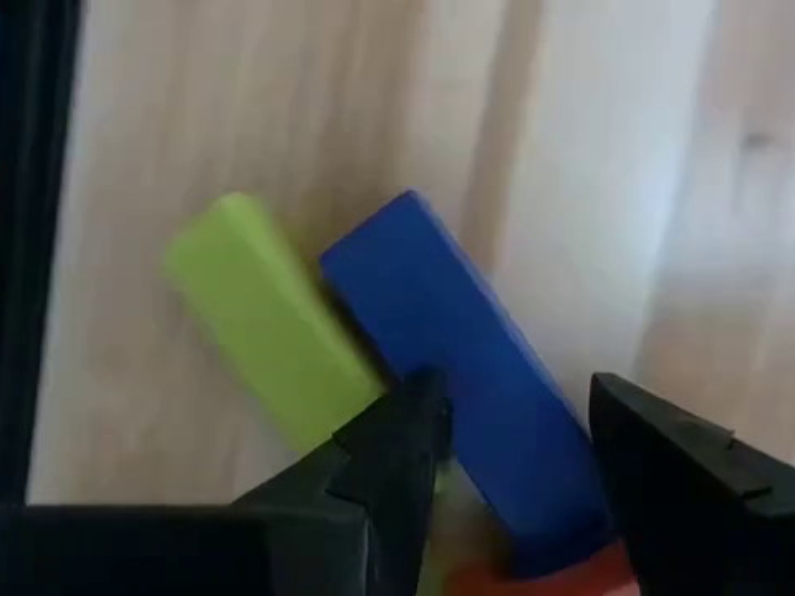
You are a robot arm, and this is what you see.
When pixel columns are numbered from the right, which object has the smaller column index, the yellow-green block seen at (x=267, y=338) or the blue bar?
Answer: the blue bar
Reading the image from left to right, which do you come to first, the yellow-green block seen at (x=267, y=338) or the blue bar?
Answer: the yellow-green block
